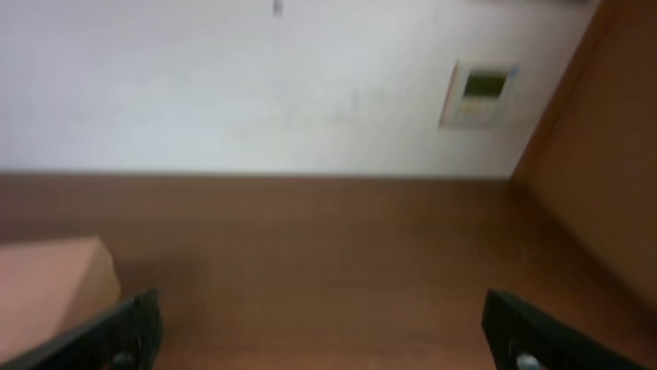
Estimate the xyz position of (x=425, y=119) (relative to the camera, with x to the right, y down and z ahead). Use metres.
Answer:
(0.213, -0.136, 0.708)

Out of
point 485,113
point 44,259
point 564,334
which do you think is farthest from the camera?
point 485,113

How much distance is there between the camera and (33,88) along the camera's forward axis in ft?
1.972

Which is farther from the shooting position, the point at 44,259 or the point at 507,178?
the point at 507,178

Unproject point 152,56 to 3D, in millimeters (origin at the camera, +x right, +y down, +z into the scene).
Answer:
(-310, -228, 591)

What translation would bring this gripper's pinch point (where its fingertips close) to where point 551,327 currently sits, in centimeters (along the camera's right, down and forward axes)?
(4.8, -0.5, -2.5)

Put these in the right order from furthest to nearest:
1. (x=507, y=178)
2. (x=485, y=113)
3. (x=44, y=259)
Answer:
(x=507, y=178) → (x=485, y=113) → (x=44, y=259)

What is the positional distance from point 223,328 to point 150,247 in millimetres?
203

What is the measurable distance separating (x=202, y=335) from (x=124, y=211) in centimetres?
31.4

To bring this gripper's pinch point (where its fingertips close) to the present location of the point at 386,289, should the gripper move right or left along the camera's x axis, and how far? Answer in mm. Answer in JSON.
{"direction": "right", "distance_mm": 92}

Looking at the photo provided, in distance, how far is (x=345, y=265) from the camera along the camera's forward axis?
1.758ft

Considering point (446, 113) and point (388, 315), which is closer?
point (388, 315)

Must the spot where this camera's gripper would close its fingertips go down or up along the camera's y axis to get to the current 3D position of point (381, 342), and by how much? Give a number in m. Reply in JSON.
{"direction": "down", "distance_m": 0.171}

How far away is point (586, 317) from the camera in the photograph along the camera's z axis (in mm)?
486

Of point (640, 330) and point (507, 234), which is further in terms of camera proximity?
point (507, 234)

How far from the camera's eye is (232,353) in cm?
40.5

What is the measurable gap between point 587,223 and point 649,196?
11.7cm

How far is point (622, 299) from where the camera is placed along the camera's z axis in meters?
0.517

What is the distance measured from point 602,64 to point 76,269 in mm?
879

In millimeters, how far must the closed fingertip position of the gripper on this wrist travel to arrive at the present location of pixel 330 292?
414

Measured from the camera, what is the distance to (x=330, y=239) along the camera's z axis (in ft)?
1.907

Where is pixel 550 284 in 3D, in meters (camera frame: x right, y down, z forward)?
(0.364, 0.162, 0.533)

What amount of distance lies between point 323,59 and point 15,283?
54.0 cm

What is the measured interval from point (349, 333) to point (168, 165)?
0.516m

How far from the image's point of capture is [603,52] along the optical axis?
60.6 cm

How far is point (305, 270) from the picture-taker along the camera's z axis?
0.522m

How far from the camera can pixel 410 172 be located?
779 millimetres
